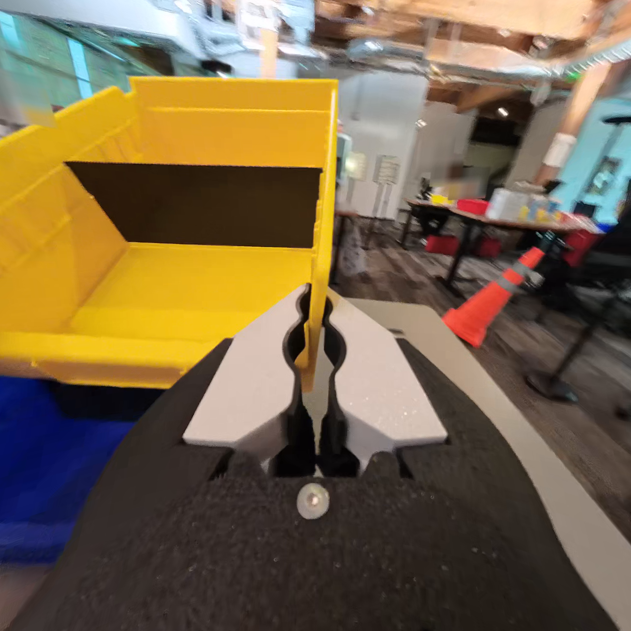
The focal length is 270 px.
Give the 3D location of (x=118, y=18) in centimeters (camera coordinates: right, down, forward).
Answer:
(-276.8, -416.3, 378.7)

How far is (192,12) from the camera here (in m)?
3.73

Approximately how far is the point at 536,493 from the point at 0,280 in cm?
27.3

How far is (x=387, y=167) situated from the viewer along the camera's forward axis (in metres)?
3.56

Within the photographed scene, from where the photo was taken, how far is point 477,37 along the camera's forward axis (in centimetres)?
426.5

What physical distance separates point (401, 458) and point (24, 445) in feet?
1.42

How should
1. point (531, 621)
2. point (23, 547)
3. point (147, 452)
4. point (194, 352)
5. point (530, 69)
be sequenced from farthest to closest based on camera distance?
point (530, 69) > point (23, 547) > point (194, 352) > point (147, 452) > point (531, 621)

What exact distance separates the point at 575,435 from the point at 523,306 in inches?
69.82

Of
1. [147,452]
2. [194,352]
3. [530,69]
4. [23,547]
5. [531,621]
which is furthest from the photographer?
[530,69]

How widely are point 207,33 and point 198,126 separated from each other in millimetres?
5889

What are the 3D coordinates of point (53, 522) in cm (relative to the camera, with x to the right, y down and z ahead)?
(-24.5, 19.3, 25.6)

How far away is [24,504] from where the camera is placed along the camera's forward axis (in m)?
0.27

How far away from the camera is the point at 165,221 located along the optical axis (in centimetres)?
24.2

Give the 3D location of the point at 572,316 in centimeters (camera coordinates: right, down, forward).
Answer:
(247.4, 0.8, 260.2)

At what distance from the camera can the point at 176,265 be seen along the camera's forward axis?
24.6 cm

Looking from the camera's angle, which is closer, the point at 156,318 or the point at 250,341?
the point at 250,341

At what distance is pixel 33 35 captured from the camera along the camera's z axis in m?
4.50

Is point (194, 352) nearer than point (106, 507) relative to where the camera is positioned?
No

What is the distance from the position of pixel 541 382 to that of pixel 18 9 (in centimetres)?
749.0

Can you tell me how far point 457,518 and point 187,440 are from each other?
58mm

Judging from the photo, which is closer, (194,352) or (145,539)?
(145,539)

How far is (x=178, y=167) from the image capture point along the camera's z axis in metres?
0.20

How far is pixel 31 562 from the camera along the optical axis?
23.0 cm
